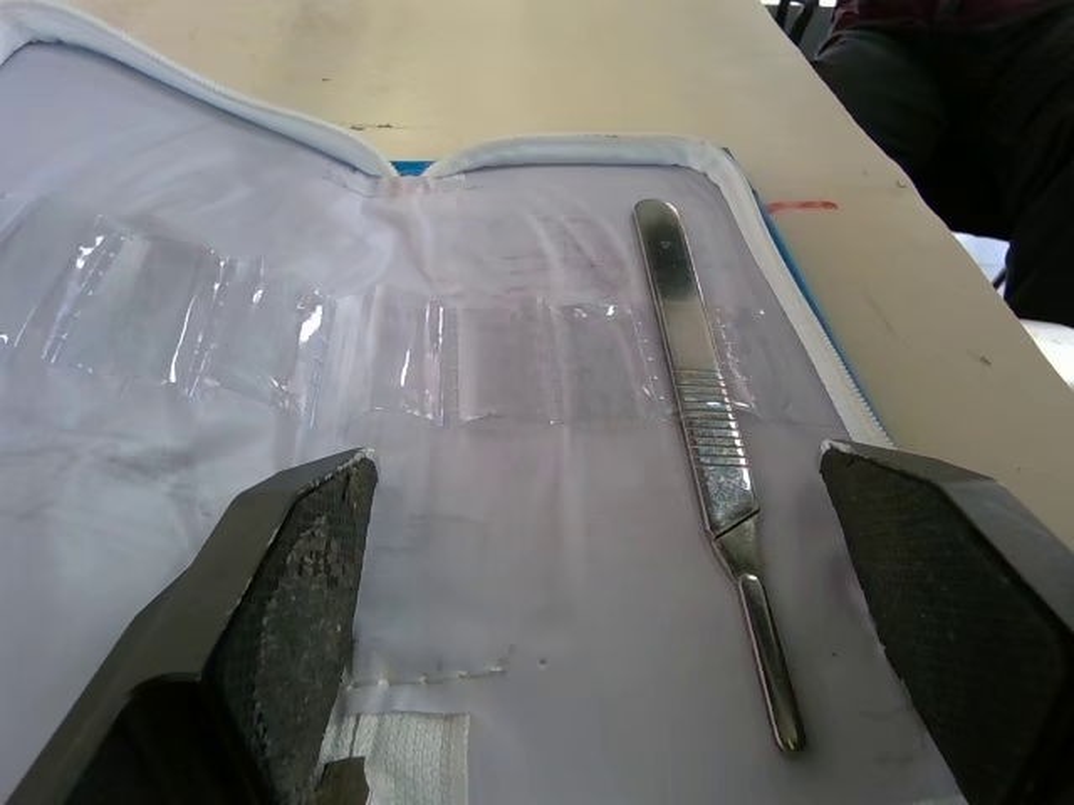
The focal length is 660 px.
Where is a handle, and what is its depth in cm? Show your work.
Pixel: (781, 703)
Edges: (748, 574), (793, 751)
Span in pixels = sqrt((793 - 748)^2 + (751 - 574)^2) = 183 px
Physical span: about 2.2 cm
Depth = focal length * physical span / span in pixels = 660 * 2.2 / 183 = 7.9 cm
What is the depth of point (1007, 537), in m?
0.07
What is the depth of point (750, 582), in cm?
9.0
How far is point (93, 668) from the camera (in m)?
0.07
